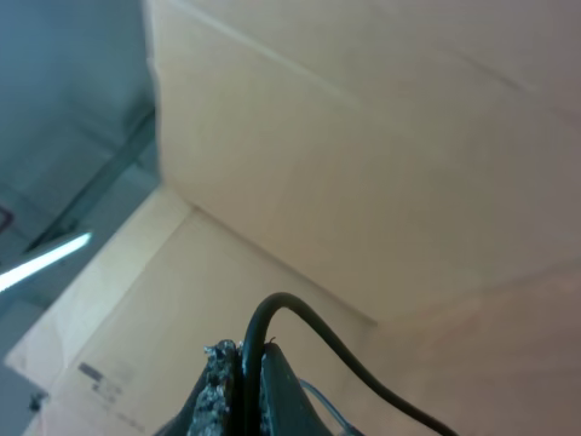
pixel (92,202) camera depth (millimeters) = 3421
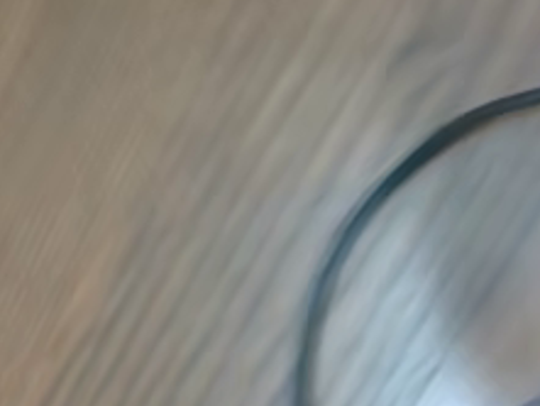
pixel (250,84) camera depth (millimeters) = 257
